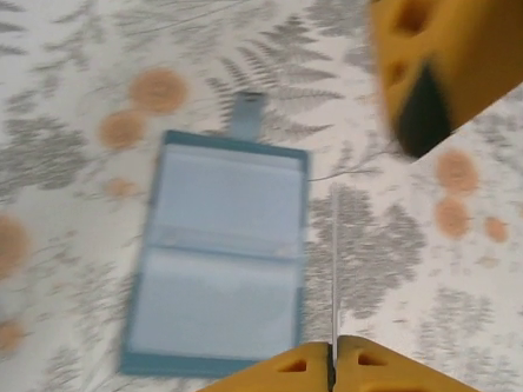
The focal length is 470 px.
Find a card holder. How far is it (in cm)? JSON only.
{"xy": [216, 256], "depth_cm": 29.3}
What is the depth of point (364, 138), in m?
0.366
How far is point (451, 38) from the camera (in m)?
0.104
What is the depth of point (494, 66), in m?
0.122
